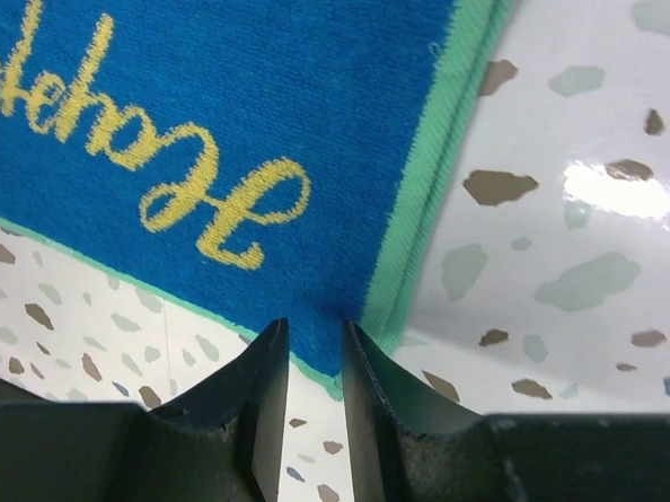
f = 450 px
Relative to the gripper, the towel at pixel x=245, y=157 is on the left.
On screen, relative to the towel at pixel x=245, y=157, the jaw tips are lower.
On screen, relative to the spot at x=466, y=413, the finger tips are higher.
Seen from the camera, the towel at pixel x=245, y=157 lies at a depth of 0.142 metres.
